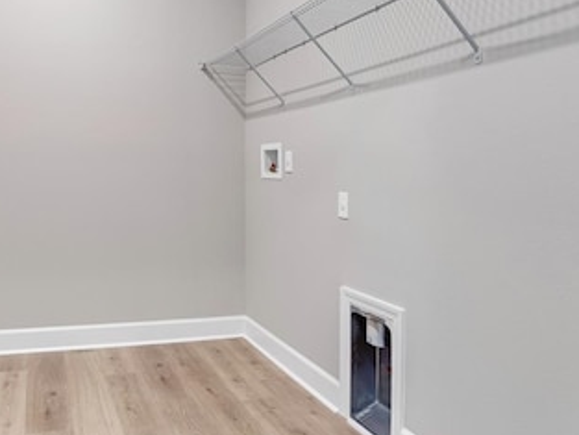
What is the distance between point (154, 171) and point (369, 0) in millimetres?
1611

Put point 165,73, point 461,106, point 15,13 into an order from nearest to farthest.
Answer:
point 461,106 → point 15,13 → point 165,73

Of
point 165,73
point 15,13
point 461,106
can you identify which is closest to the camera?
point 461,106

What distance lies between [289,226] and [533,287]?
4.61 feet

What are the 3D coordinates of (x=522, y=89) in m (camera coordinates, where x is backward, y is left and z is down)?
(-1.52, -0.62, -0.36)

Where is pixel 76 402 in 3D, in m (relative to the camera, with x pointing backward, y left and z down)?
(-2.16, 0.97, 0.84)

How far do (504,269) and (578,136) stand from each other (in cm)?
42

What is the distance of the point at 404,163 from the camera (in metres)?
1.94

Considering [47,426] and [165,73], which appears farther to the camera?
[165,73]

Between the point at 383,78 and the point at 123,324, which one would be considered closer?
the point at 383,78

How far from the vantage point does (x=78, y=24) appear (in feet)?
8.86

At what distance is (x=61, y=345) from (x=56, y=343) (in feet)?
0.11

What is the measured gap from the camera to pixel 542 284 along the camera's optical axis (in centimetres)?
150

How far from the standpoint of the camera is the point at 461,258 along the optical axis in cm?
174

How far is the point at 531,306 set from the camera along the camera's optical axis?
1.53m

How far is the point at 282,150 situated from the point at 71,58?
136 centimetres

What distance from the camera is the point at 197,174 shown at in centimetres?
313

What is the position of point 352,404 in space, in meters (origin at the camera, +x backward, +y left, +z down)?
(-2.24, -0.24, 0.78)

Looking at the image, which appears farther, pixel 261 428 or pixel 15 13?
pixel 15 13

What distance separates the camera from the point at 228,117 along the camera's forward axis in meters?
3.21

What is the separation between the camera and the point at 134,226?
2953 mm

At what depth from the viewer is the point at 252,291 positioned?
322 centimetres

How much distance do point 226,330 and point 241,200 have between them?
848 mm
